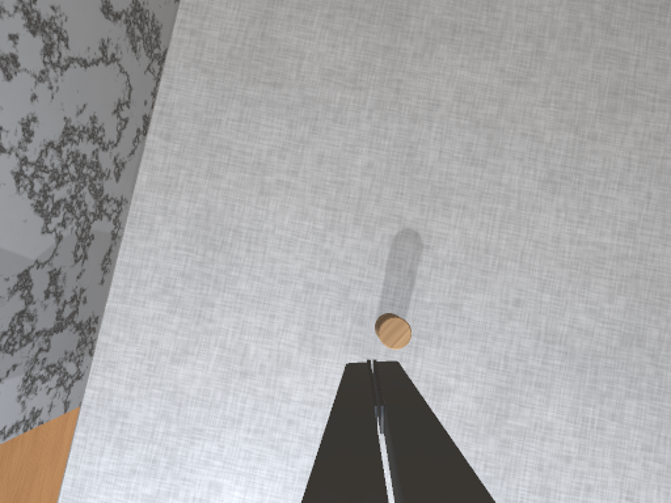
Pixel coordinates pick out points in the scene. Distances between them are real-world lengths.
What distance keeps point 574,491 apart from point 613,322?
0.449ft

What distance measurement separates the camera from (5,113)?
1.872ft

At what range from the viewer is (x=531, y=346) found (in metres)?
0.36

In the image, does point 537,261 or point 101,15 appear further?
point 101,15

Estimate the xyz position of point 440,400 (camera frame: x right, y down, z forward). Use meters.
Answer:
(0.084, 0.119, 0.356)

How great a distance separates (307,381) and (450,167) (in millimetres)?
211

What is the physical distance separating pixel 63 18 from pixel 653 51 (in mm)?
726

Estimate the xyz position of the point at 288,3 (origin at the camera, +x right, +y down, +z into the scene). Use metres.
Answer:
(-0.040, -0.212, 0.380)

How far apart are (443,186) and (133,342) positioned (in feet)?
0.93

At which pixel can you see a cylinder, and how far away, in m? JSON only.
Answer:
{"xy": [392, 330], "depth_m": 0.319}

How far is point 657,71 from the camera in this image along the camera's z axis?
0.37m

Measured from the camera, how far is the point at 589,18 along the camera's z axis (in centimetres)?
37.7

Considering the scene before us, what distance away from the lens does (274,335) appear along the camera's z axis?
0.36m

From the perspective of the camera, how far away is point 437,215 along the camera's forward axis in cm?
36.6

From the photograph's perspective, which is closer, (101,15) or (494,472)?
(494,472)

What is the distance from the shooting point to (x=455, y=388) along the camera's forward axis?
1.169 feet

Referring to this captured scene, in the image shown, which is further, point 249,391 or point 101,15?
point 101,15

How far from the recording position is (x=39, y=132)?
637mm
